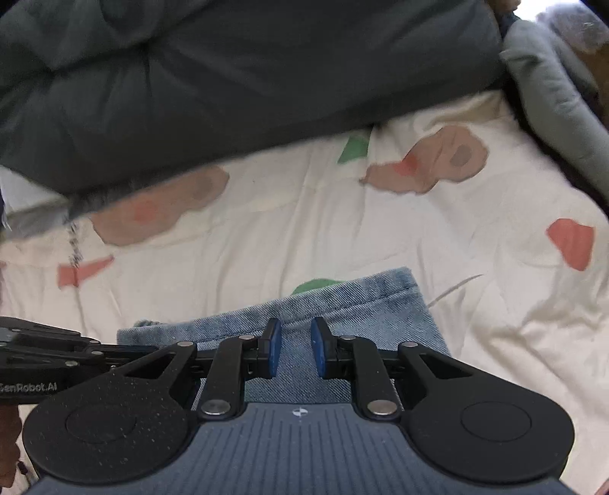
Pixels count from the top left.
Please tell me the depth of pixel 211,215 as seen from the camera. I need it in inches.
11.3
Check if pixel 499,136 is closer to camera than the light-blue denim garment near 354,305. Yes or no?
No.
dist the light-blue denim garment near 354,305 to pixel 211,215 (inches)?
8.0
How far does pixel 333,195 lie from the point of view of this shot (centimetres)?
27.4
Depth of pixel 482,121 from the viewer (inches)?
10.0
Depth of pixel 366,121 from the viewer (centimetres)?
30.0
